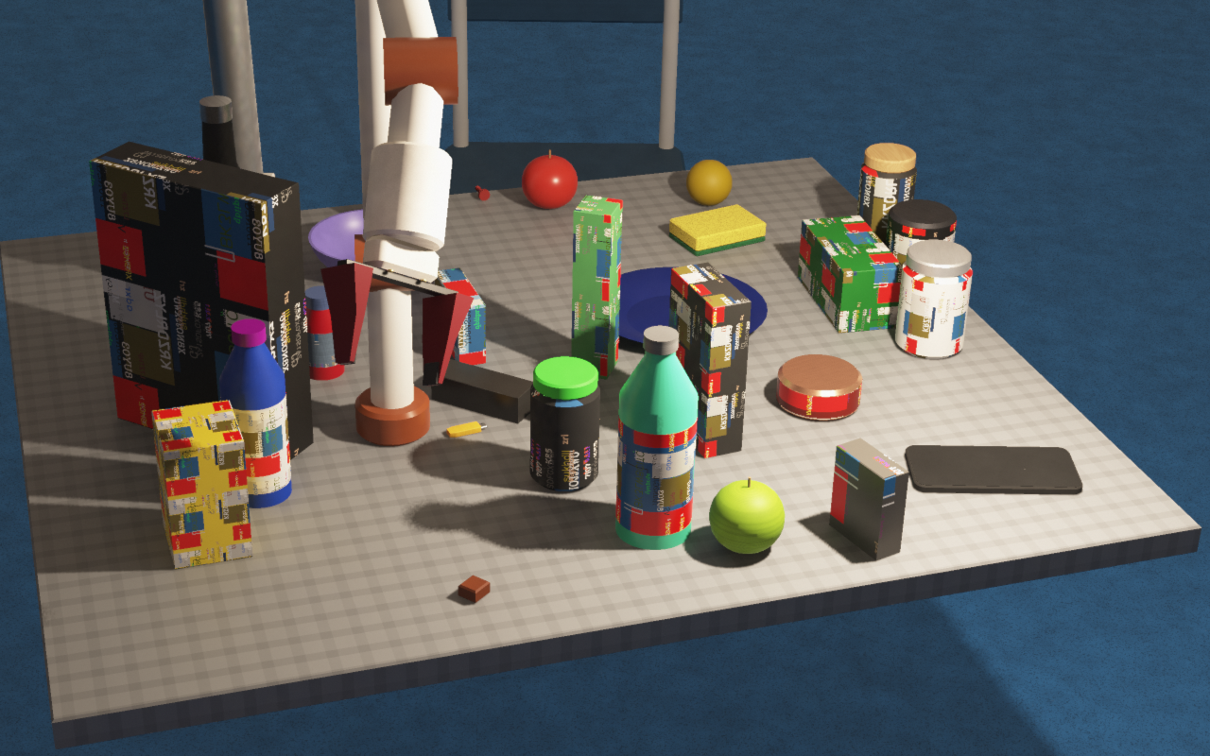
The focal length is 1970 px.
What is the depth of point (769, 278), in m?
2.250
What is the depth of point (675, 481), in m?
1.726
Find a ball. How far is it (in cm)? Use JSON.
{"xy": [709, 182], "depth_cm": 239.0}
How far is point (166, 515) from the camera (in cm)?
171.5
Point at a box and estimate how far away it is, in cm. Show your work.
Position in the image: (202, 484)
Edge pixels: (195, 404), (211, 562)
Apparent size = sqrt((211 - 195)^2 + (562 - 404)^2) = 159 px
Real size: about 13.9 cm
Distance from the camera = focal length * real size / apparent size = 1970 * 13.9 / 159 = 172.2 cm
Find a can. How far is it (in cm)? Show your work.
Position in the image: (819, 387)
Edge pixels: (777, 387), (860, 387)
Apparent size = 860 - 777 = 83 px
Real size: about 8.3 cm
Distance from the camera = focal length * real size / apparent size = 1970 * 8.3 / 83 = 197.0 cm
